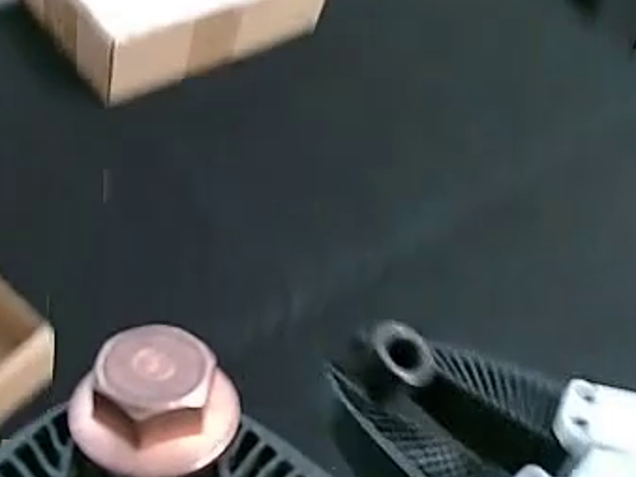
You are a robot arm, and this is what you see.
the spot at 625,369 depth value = 0.552 meters
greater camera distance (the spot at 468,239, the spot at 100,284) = the spot at 468,239
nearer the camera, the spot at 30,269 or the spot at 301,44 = the spot at 30,269
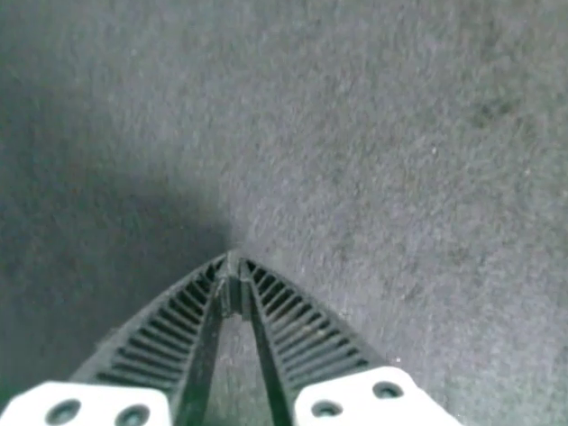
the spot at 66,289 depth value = 0.127 meters
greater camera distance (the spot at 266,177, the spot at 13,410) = the spot at 266,177
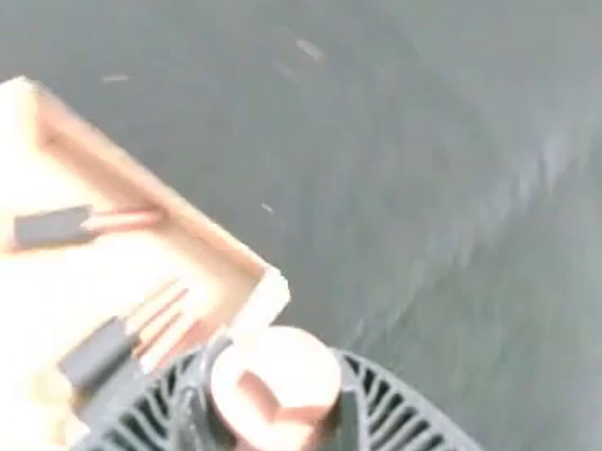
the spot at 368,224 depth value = 0.350 meters
